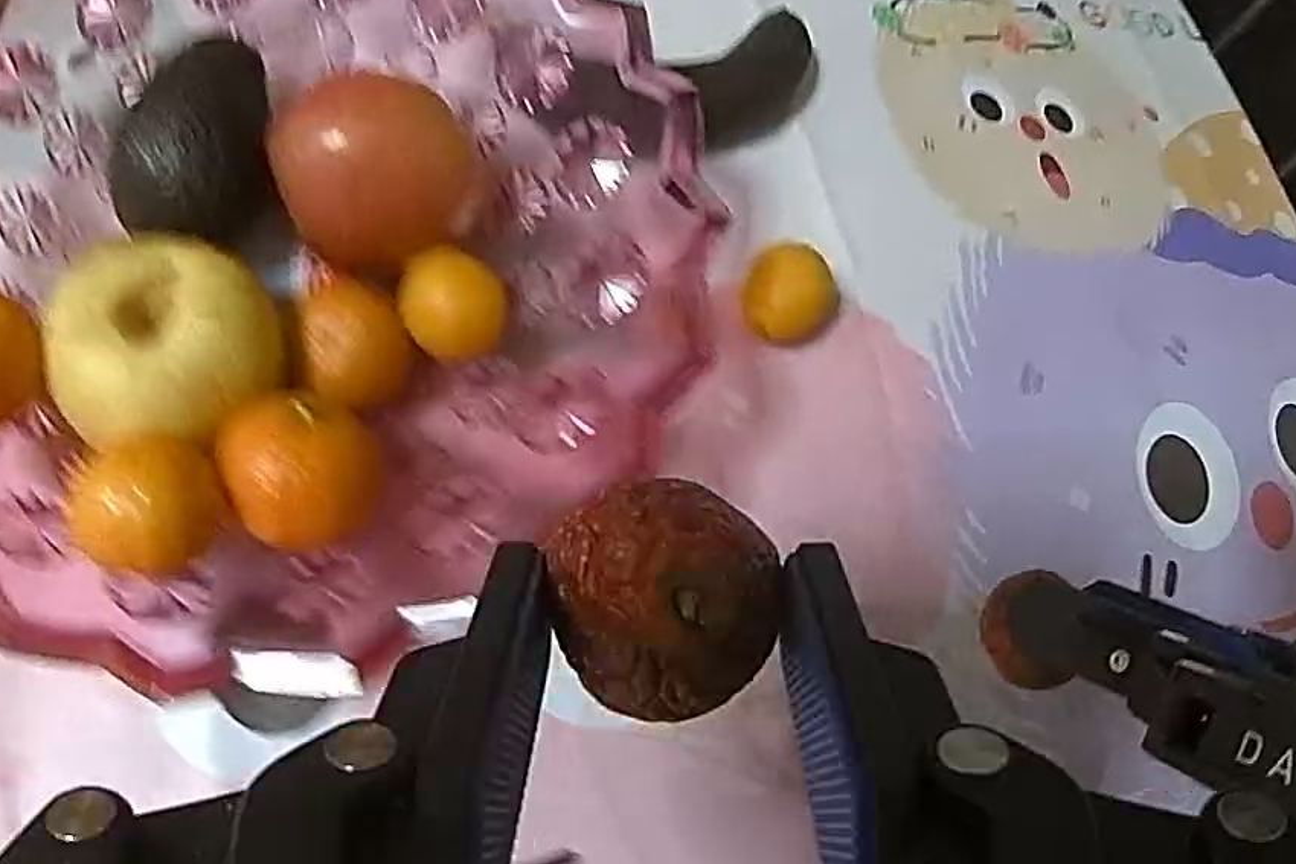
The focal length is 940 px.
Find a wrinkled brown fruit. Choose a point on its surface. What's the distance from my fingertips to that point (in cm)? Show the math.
Where the fingertips would meet: at (649, 582), depth ≈ 13.1 cm
Wrinkled brown fruit: at (665, 619), depth ≈ 10.6 cm
Ahead = object depth - fingertip depth = 10.6 - 13.1 = -2.5 cm
Right of the fingertips ≈ 0.2 cm
Down from the fingertips ≈ -0.2 cm
Straight-line distance = √(ahead² + right² + down²) = √((-2.5)² + 0.2² + (-0.2)²) = 2.5 cm
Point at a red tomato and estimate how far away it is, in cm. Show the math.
Pixel: (371, 169)
Edges: (287, 213), (461, 122)
Size in the image = √((461 - 287)² + (213 - 122)²) = 196 px
True size ≈ 5.9 cm
Distance from the camera = focal length × true size / size in the image = 940 × 5.9 / 196 = 28.3 cm
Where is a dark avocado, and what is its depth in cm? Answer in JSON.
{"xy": [188, 139], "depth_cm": 25.9}
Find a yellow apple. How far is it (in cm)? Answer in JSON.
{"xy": [162, 337], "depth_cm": 22.7}
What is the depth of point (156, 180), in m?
0.256
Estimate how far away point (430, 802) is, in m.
0.072
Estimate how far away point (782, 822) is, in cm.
27.1
